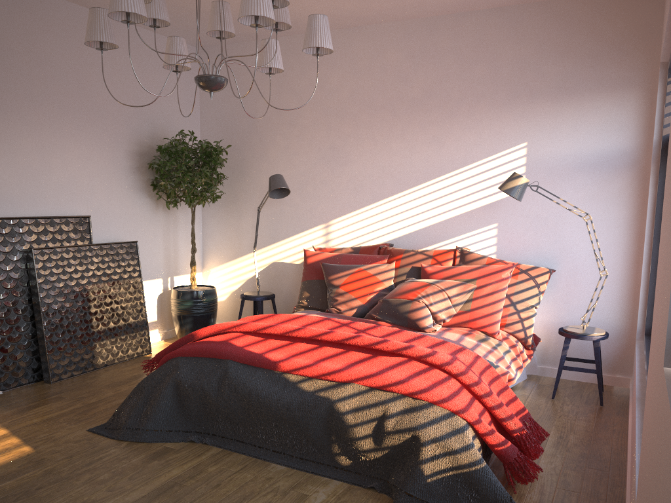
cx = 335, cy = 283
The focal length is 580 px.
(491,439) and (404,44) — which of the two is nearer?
(491,439)

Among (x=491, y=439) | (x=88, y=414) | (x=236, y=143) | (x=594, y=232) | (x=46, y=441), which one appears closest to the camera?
(x=491, y=439)

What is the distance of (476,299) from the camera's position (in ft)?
13.6

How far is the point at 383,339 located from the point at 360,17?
3.04 metres

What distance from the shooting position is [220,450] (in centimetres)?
323

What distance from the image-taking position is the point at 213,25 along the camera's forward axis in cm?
321

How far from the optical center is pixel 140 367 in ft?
15.7

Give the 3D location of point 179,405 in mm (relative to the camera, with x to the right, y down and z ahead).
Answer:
(-911, 714, 3383)

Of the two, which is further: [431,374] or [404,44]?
[404,44]

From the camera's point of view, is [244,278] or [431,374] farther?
[244,278]

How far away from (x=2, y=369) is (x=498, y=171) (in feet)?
13.2

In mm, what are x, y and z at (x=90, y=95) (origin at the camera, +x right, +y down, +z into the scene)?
(-2027, -1553, 4805)

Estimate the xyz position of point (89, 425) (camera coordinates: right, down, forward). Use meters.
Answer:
(-1.51, 0.87, 3.56)

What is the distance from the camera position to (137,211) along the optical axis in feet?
17.5

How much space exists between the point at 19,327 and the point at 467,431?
11.0 feet

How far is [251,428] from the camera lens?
3.21m

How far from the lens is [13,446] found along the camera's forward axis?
10.7 feet

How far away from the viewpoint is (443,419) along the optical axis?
9.00 feet

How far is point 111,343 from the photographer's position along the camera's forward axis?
4857mm

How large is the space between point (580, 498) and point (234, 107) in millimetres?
4652

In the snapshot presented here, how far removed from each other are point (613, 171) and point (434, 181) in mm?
1378

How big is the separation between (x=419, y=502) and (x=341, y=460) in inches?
19.9

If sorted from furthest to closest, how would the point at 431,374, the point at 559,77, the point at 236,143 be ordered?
the point at 236,143 > the point at 559,77 > the point at 431,374
